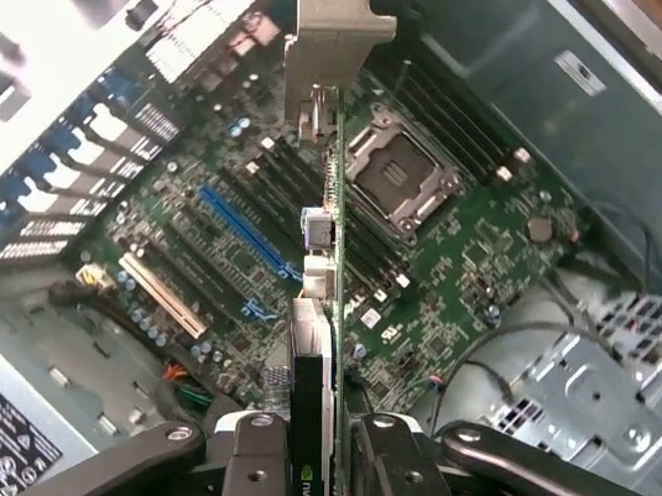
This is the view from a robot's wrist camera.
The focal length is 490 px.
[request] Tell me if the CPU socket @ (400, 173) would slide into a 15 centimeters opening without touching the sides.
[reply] yes
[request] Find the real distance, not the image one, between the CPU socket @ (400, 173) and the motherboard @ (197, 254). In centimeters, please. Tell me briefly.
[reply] As the crow flies, the CPU socket @ (400, 173) to the motherboard @ (197, 254) is 17.3 centimeters.
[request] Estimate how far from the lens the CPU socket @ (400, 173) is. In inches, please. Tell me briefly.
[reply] The CPU socket @ (400, 173) has a depth from the camera of 15.3 inches.
